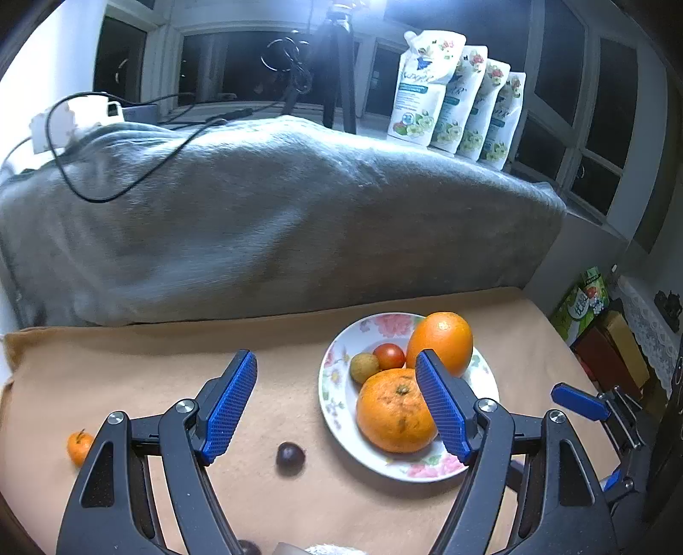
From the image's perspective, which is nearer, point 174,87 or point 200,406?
point 200,406

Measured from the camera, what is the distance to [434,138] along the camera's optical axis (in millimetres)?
384

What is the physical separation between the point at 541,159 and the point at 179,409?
173.4 cm

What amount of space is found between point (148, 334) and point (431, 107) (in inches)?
19.13

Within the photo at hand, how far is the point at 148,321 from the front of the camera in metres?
0.213

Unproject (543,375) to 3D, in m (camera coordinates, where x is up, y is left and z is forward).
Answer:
(-0.126, -0.287, 0.264)

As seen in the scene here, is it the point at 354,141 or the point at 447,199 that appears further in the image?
the point at 447,199

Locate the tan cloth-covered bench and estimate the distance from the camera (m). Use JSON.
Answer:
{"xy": [171, 375], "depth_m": 0.202}

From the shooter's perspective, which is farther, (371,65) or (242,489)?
(371,65)

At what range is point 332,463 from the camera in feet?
0.578

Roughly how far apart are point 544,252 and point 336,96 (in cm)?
40.8

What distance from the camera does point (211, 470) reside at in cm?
15.1

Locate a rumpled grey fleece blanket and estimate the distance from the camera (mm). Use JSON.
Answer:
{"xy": [273, 222], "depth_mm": 197}

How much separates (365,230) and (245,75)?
1316 mm

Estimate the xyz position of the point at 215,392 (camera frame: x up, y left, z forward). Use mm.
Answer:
(-39, 43, 81)

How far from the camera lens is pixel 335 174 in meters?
0.190

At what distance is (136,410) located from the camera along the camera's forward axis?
0.545ft

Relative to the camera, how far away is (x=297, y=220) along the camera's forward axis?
0.199 m

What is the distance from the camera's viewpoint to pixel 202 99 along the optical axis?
0.734 meters
